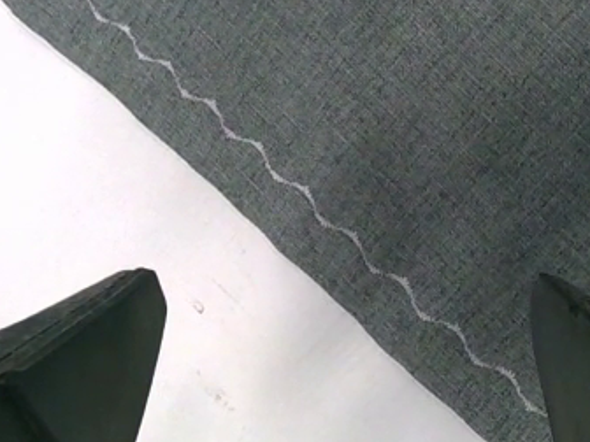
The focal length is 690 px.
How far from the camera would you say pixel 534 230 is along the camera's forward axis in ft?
0.679

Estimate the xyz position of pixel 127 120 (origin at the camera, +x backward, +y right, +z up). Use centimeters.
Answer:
(-25.5, -6.1, 3.7)

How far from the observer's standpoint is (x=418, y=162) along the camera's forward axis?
216 mm

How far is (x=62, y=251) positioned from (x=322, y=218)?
0.358ft

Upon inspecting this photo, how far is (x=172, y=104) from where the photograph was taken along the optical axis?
0.247 meters

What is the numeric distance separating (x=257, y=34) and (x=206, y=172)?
0.052 m

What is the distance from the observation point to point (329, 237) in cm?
23.2

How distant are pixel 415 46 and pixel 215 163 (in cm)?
8.1

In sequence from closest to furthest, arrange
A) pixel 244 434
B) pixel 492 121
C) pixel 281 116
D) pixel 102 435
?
1. pixel 102 435
2. pixel 492 121
3. pixel 281 116
4. pixel 244 434

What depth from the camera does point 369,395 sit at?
236 mm

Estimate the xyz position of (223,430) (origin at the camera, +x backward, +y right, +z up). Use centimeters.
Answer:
(-25.9, -2.6, -7.8)

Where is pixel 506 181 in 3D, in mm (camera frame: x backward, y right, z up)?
(-208, 66, 12)

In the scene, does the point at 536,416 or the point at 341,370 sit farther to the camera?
the point at 341,370

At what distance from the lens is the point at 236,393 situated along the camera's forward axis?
0.836 ft

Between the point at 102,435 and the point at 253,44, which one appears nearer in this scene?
the point at 102,435

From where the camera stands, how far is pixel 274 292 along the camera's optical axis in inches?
9.56

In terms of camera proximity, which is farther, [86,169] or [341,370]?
[86,169]

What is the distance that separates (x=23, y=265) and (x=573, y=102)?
0.217m

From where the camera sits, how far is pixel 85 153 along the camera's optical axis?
264 mm

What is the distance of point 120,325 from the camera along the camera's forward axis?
0.127 metres

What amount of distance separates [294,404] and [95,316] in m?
0.143

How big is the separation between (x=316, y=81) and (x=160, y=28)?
6.2 centimetres

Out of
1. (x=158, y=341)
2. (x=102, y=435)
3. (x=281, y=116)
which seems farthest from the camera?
(x=281, y=116)
